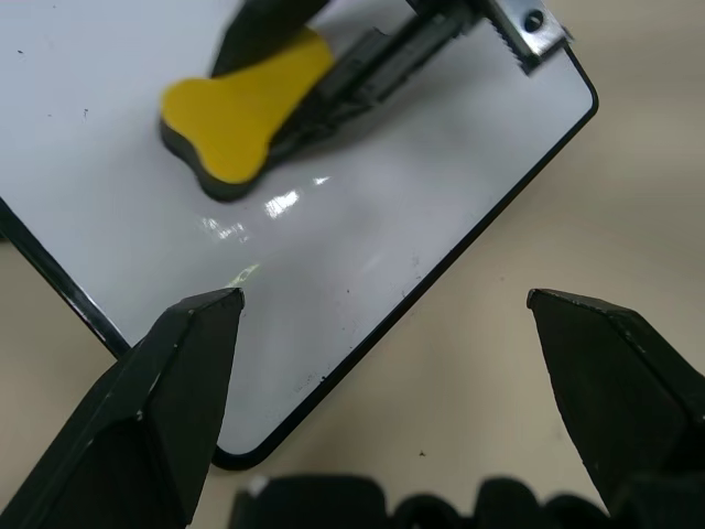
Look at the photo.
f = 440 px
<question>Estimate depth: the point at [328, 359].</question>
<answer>About 14.6 cm.</answer>
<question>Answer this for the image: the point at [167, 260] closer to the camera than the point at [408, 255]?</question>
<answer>Yes.</answer>
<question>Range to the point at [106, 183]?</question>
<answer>About 12.7 cm.</answer>
